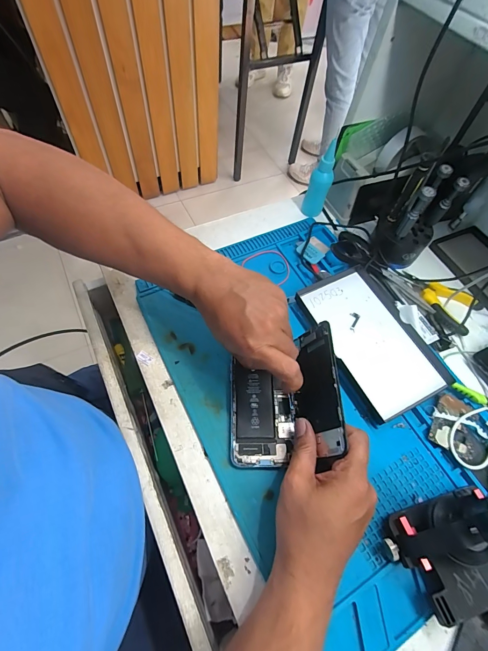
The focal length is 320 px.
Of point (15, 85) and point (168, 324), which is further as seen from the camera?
point (15, 85)

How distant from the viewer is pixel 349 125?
47.2cm

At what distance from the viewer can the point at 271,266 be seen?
0.48 meters

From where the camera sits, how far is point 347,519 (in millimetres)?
262

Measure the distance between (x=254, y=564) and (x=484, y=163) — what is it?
0.62 meters

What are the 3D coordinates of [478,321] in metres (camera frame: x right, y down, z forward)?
(0.343, -0.007, 0.467)

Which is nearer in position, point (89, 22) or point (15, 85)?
point (89, 22)

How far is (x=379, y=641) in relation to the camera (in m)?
0.28

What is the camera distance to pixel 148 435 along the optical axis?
1.469 ft

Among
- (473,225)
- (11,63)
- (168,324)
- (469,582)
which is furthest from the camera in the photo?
(11,63)

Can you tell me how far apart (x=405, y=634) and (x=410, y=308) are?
337 millimetres

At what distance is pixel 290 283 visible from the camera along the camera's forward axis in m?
0.47

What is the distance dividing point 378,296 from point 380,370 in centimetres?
11.1

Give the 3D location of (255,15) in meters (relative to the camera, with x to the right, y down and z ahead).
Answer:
(0.043, -1.129, 1.160)

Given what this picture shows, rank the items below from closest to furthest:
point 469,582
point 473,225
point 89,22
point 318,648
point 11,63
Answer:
point 318,648
point 469,582
point 473,225
point 89,22
point 11,63

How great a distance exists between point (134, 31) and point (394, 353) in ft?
4.47

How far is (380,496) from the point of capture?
342 mm

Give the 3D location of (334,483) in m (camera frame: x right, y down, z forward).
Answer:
(0.078, 0.136, 0.275)

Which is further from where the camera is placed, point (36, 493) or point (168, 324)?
point (168, 324)

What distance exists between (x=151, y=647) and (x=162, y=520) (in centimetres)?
20.2

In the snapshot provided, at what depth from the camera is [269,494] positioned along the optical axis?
334 mm

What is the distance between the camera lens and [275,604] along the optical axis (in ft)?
0.82

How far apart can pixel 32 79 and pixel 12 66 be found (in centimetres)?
6.5
